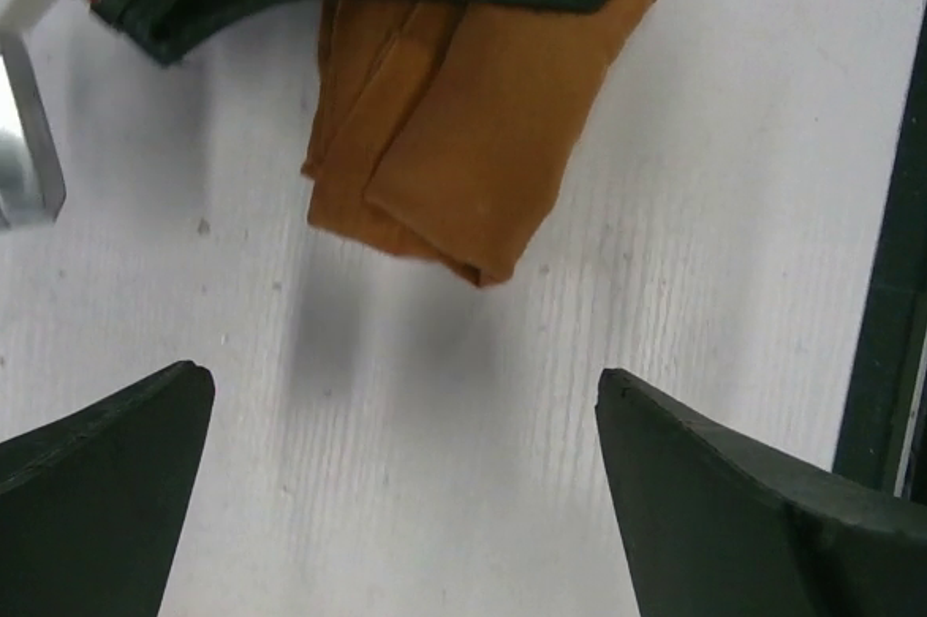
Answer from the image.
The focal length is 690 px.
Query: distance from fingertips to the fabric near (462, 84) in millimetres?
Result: 85
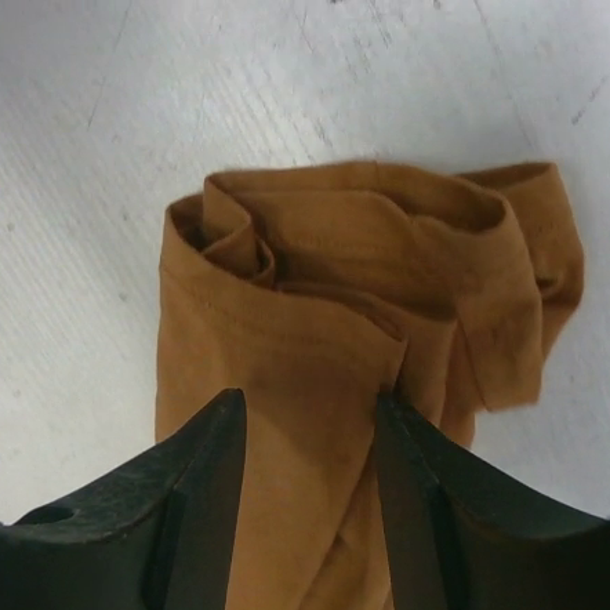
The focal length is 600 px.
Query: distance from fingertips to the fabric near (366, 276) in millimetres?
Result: 35
